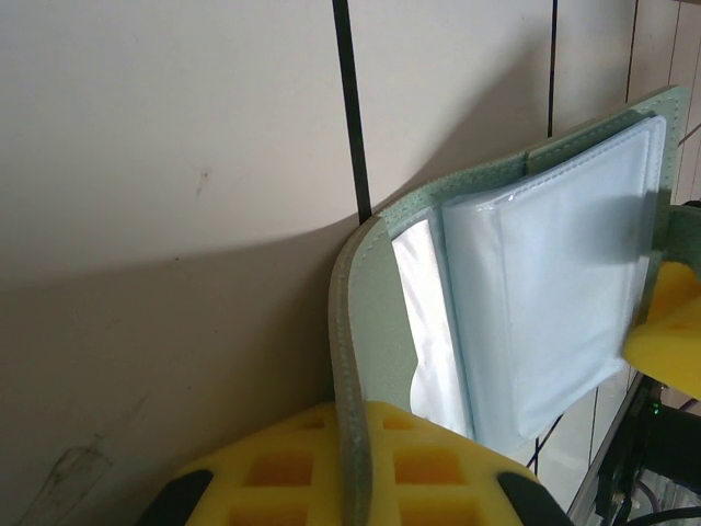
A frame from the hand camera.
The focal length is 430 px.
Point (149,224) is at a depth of 0.06 m.
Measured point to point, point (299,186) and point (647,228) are 0.14 m apart.
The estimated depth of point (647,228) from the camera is 0.15 m.
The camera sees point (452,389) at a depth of 0.12 m.
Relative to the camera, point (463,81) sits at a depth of 0.11 m.
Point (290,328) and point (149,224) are 0.03 m apart.
